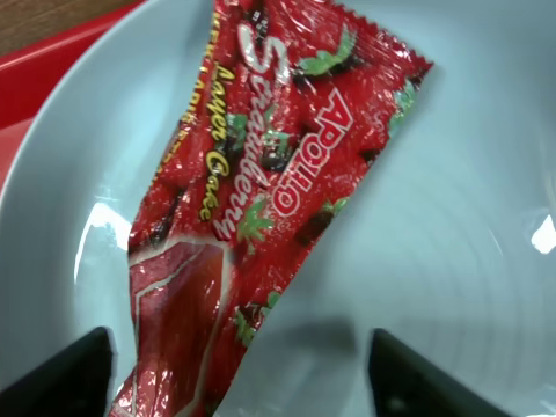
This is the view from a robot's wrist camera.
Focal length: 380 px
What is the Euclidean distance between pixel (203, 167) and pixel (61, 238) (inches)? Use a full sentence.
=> Between pixel (203, 167) and pixel (61, 238), the distance is 2.2 in.
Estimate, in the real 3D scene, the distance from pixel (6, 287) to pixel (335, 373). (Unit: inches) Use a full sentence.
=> The segment joining pixel (6, 287) and pixel (335, 373) has a length of 3.9 in.
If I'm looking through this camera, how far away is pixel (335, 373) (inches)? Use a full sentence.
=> From where the picture was taken, pixel (335, 373) is about 4.3 in away.
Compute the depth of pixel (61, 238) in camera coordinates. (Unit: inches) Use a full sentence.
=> Along the camera's viewing axis, pixel (61, 238) is 4.3 in out.
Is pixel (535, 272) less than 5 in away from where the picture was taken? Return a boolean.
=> true
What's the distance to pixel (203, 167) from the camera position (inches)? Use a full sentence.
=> Pixel (203, 167) is at a depth of 3.6 in.
